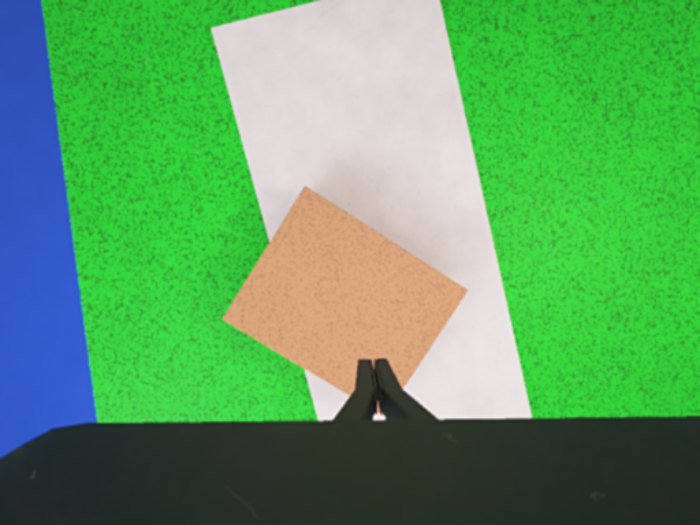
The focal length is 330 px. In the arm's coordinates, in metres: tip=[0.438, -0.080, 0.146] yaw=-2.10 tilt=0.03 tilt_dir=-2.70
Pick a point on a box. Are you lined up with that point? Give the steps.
Box: at (342, 295)
Going straight down, the gripper lands at: (356, 299)
Error right in the picture ≈ -0.014 m
Error up in the picture ≈ 0.004 m
Picture right, in the arm's axes = (cos(yaw), sin(yaw)) = (cos(-2.10), sin(-2.10)) = (-0.505, -0.863)
Picture up, in the arm's axes = (-sin(yaw), cos(yaw)) = (0.863, -0.505)
Move = error right × picture right + error up × picture up = -0.014 × (-0.505, -0.863) + 0.004 × (0.863, -0.505) = (0.011, 0.010) m
Goal = tip + move = (0.438, -0.080) + (0.011, 0.010) = (0.449, -0.070) m
Distance to move = √(0.011² + 0.010²) = 0.015 m
Lined up (within 0.02 m)? 0.015 < 0.02, so yes
